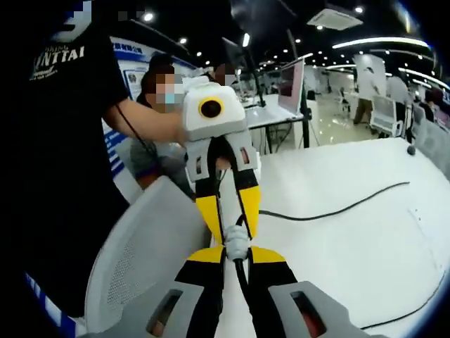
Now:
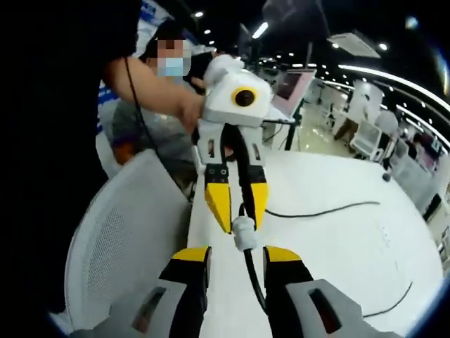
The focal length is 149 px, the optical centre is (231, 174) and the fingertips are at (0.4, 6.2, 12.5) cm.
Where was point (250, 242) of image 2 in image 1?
[237, 252]
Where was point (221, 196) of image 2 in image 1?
[209, 209]
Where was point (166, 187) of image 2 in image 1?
[185, 207]
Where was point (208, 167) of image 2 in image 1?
[197, 184]
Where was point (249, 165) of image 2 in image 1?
[238, 172]
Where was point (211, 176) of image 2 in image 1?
[201, 191]
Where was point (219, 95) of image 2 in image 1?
[188, 114]
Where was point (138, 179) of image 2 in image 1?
[155, 205]
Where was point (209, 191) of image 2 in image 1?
[198, 205]
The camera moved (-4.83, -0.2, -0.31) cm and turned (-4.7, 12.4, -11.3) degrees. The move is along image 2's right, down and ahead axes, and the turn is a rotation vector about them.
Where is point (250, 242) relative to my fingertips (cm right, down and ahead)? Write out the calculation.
Same point in image 1: (237, 252)
Lens distortion: small
With the camera's turn undone = (237, 252) rotated by (4.7, -12.4, 11.3) degrees = (191, 235)
Disparity in x = 191 - 250 = -59 px
Pixels from centre = 191 - 231 = -40 px
Depth = (focal length × move right - pixels from centre × move ahead) / disparity = (149 × (-4.83) - (-40) × (-0.31)) / (-59) = (-719.67 - 12.4) / (-59) = -732.07 / (-59) = 12.4 cm
Right of the camera ≈ 1.8 cm
Down from the camera ≈ 6.2 cm
From the fingertips = (right, down, depth) - fingertips = (1.8, 6.2, 12.4) - (0.4, 6.2, 12.5) = (1.4, 0.0, -0.1) cm
If I closed now, would that point be between the fingertips? yes
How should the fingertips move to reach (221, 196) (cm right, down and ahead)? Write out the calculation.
Same point in image 1: (209, 209)
Lens distortion: small
With the camera's turn undone = (209, 209) rotated by (4.7, -12.4, 11.3) degrees = (169, 190)
Disparity in x = 169 - 221 = -52 px
Pixels from centre = 169 - 231 = -62 px
Depth = (focal length × move right - pixels from centre × move ahead) / disparity = (149 × (-4.83) - (-62) × (-0.31)) / (-52) = (-719.67 - 19.22) / (-52) = -738.89 / (-52) = 14.2 cm
Right of the camera = (x - centre x) × depth / focal length = (221 - 231) × 14.2 / 149 = -1.0 cm
Down from the camera = (y - centre y) × depth / focal length = (196 - 174) × 14.2 / 149 = 2.1 cm
From the fingertips = (right, down, depth) - fingertips = (-1.0, 2.1, 14.2) - (0.4, 6.2, 12.5) = (-1.4, -4.1, 1.7) cm
If I closed now, would that point be between the fingertips? no
